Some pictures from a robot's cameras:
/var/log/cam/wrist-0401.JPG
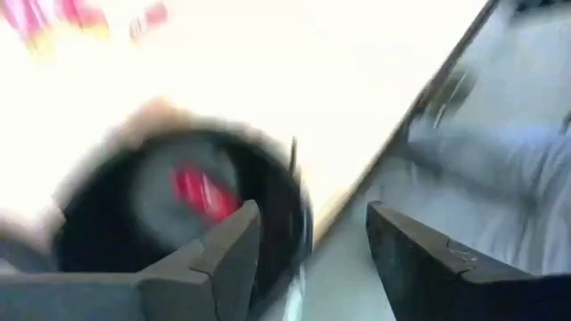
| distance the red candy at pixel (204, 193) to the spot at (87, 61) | 17.4 cm |
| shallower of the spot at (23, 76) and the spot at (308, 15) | the spot at (23, 76) |
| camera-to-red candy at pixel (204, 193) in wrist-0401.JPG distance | 26.5 cm |
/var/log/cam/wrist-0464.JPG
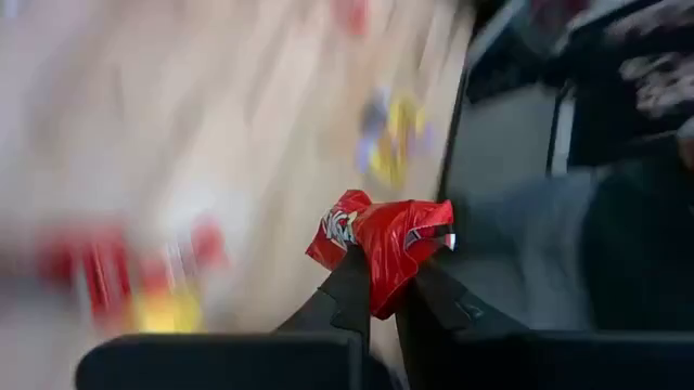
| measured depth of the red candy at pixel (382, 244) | 9.1 cm |
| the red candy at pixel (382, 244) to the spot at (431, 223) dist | 1.6 cm |
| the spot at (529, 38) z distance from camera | 74.8 cm |
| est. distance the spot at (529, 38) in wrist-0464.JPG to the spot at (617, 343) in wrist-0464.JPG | 87.5 cm |
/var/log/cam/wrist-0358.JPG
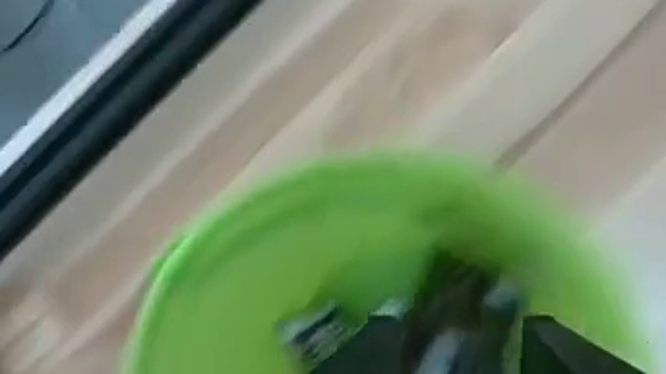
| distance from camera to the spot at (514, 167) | 28.0 cm |
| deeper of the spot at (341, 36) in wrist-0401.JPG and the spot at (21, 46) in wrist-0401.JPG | the spot at (341, 36) in wrist-0401.JPG |
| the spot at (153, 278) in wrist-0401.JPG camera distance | 3.8 cm |
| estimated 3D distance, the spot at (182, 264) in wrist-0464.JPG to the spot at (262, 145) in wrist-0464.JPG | 16.2 cm |
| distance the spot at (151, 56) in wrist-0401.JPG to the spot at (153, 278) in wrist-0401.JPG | 31.4 cm |
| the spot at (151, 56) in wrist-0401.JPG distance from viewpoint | 29.8 cm |
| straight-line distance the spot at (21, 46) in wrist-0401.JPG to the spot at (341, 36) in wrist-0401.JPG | 33.4 cm |
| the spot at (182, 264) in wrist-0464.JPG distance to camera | 36.3 cm |
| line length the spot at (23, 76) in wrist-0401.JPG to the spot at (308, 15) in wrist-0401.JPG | 29.9 cm |
